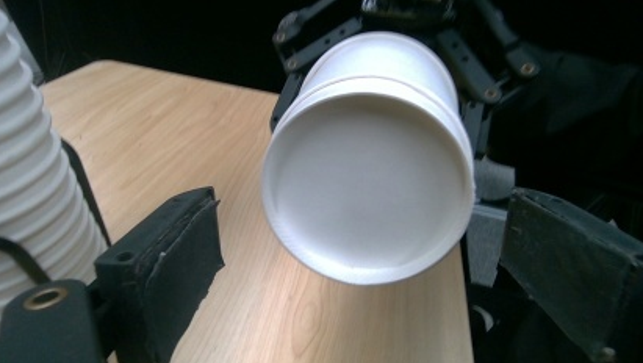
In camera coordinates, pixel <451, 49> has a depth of 0.17 meters.
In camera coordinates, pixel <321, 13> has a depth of 0.19 meters.
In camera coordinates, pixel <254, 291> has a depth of 0.28 meters.
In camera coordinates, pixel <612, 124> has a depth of 0.33 meters.
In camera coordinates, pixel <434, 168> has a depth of 0.10 meters.
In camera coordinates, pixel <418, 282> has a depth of 0.31 meters.
